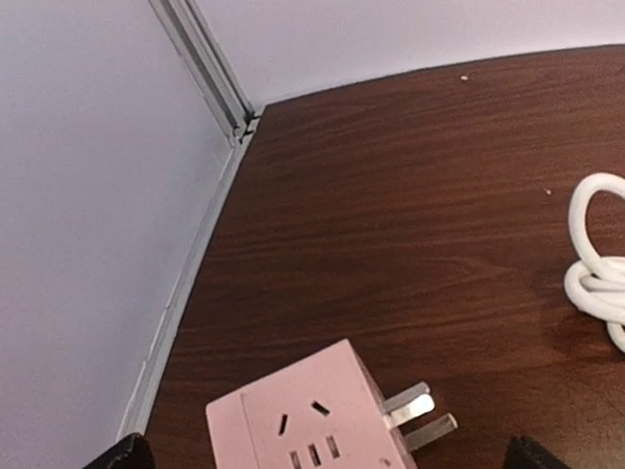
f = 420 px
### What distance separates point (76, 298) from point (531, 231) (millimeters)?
282 millimeters or so.

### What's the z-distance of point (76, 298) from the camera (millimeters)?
248 millimeters, roughly.

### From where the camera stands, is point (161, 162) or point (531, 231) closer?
The nearer one is point (531, 231).

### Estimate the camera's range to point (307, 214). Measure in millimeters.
It's roughly 289 millimeters from the lens.

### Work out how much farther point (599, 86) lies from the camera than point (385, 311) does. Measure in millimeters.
by 57 millimeters

